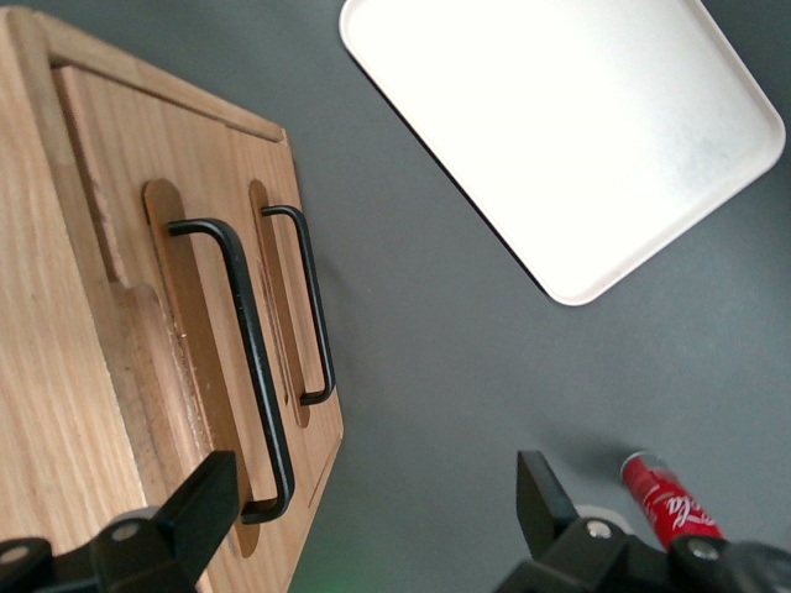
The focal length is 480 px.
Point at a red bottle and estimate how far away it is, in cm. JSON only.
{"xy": [674, 513], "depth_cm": 44.8}
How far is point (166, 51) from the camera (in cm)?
48.0
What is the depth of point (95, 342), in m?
0.188
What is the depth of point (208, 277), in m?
0.276
